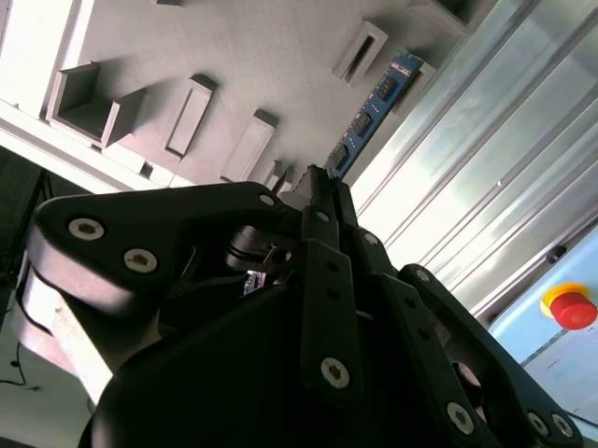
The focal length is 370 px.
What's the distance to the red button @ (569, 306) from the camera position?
11.0 inches

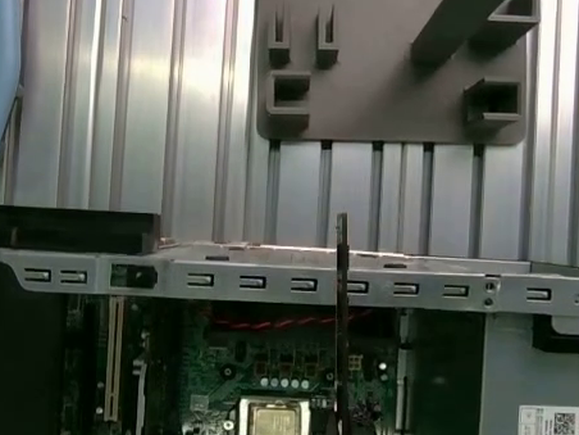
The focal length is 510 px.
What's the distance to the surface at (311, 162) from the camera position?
15.3 inches

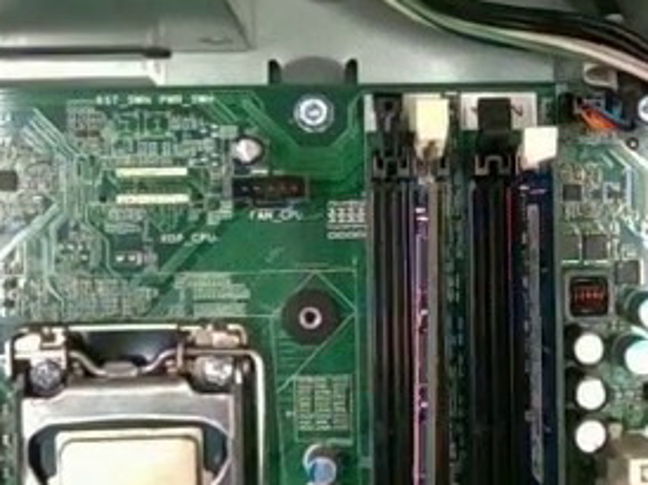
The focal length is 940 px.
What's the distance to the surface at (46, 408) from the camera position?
7.8 inches

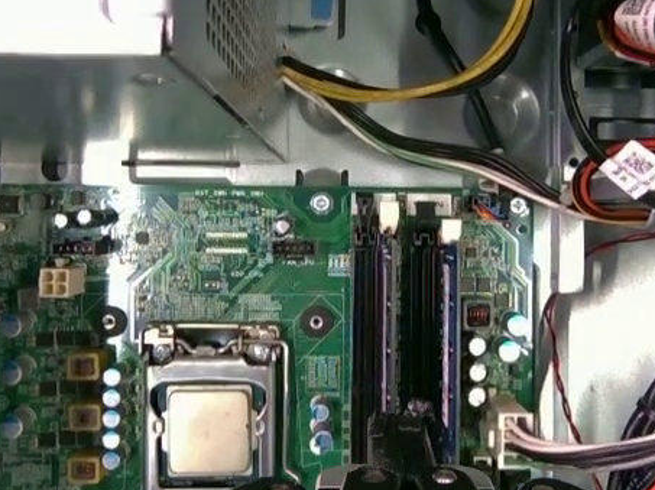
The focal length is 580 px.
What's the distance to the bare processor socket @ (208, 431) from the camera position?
8.2 inches

